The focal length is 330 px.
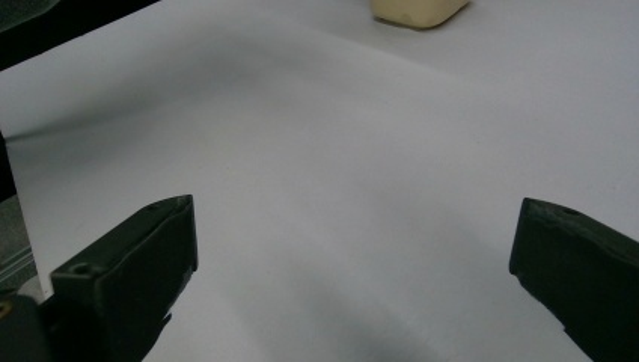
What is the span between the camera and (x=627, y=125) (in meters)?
0.184

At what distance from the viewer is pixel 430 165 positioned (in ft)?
0.641

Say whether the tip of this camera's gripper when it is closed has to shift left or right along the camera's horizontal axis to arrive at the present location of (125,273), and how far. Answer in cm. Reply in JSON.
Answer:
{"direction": "left", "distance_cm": 4.5}

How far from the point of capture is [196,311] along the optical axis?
166 mm

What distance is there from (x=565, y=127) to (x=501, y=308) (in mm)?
123

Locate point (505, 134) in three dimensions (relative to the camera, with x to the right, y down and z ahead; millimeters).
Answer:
(113, -28, 198)

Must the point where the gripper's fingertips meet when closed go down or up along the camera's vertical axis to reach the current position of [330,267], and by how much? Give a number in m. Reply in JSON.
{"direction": "down", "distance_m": 0.038}

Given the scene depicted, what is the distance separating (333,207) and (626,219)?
0.139 metres

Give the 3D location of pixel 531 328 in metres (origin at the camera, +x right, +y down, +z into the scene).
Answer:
(0.086, 0.059, 0.131)

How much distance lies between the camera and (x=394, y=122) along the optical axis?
0.226 metres

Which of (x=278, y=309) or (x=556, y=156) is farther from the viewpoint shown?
(x=556, y=156)

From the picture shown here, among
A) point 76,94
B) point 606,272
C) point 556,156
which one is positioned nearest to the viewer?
point 606,272

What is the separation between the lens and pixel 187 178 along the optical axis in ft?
0.764

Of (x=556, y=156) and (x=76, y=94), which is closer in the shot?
(x=556, y=156)

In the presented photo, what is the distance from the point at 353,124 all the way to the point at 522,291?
14.3 centimetres

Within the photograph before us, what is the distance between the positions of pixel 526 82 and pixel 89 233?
0.315m

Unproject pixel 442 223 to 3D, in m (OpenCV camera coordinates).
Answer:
(0.064, 0.022, 0.169)

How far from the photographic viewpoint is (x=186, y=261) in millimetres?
83

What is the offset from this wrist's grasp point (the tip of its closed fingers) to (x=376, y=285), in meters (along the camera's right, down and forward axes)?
(0.018, 0.043, 0.043)

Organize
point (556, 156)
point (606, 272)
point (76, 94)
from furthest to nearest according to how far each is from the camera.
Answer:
point (76, 94), point (556, 156), point (606, 272)

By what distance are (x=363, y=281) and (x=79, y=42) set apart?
543 mm

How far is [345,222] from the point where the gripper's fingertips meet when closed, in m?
0.072

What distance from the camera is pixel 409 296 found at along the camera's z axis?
0.490ft

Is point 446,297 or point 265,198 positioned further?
point 265,198

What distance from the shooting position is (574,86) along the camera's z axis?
0.694ft

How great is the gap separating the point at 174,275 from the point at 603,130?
230 mm

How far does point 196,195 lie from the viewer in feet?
0.723
